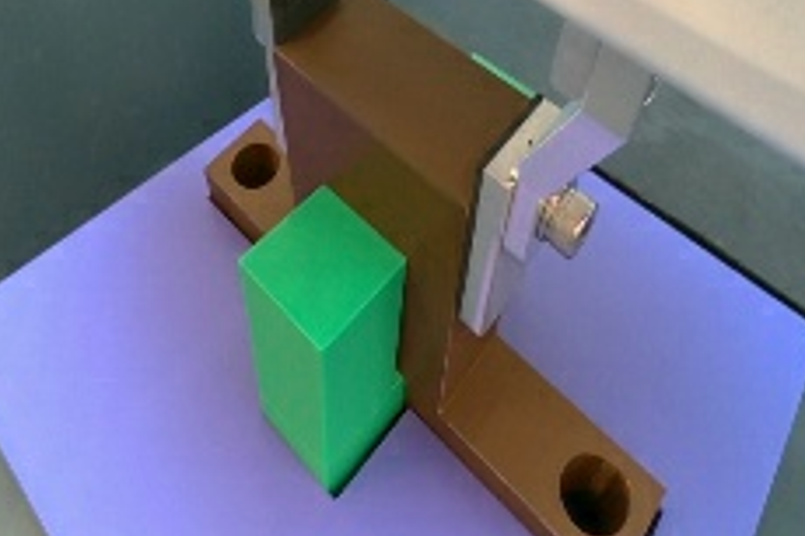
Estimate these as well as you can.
The green block near (330,324) is approximately 0.039 metres in width.
